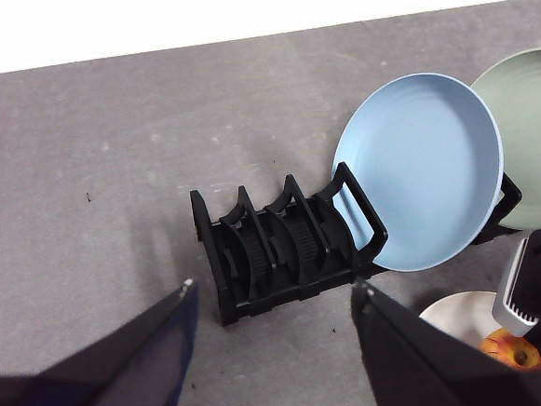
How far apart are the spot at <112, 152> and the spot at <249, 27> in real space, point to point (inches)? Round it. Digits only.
14
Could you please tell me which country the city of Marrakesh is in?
Marrakesh is in Morocco.
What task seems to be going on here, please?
Possibly placing plates in a rack.
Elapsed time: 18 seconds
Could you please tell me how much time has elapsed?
18 seconds
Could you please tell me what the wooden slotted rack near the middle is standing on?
The rack is black, not wooden; it's on a greyish surface.
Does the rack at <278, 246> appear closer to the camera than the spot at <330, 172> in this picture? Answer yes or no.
yes
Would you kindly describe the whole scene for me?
A black slotted rack sits on a greyish-brown surface, with a light blue plate and a pale green plate to its right. At the lower right, a red and yellow fruit-like item rests by a pale dish, next to a black and white object. Two dark, blurry gripper fingers reach in from the bottom edge.
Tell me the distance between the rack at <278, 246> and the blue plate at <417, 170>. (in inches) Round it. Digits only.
7
